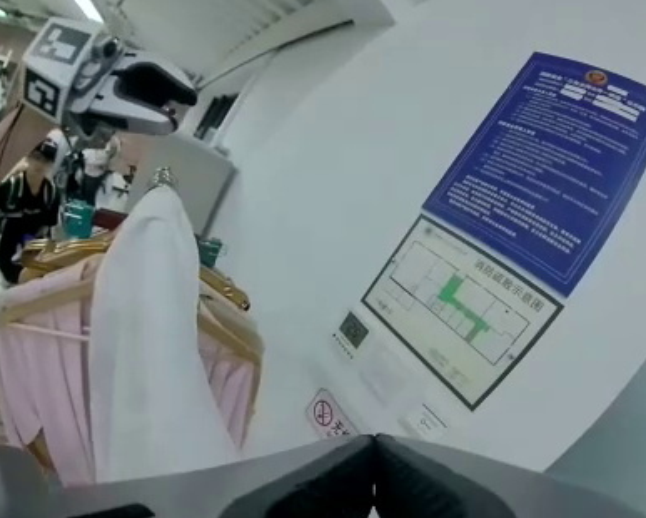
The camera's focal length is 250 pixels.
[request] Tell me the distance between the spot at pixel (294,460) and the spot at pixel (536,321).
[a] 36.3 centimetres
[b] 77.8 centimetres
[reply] [a] 36.3 centimetres
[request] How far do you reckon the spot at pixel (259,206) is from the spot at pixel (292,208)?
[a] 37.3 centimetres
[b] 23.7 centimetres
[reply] [b] 23.7 centimetres
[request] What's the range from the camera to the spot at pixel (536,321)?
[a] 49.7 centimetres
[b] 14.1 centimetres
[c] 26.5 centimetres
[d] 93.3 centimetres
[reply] [c] 26.5 centimetres
